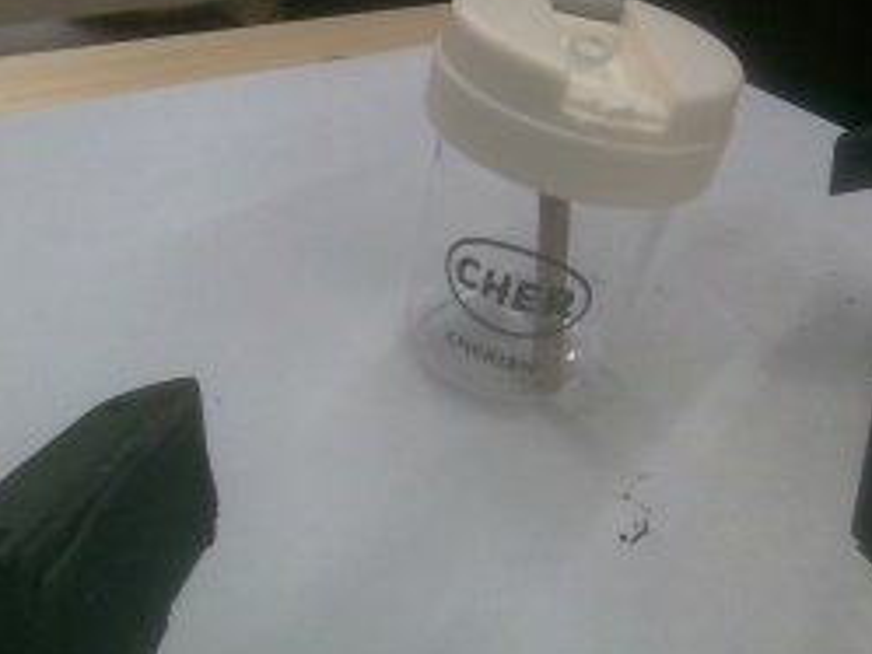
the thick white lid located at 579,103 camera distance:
170 millimeters.
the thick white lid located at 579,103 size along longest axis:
75 millimeters.
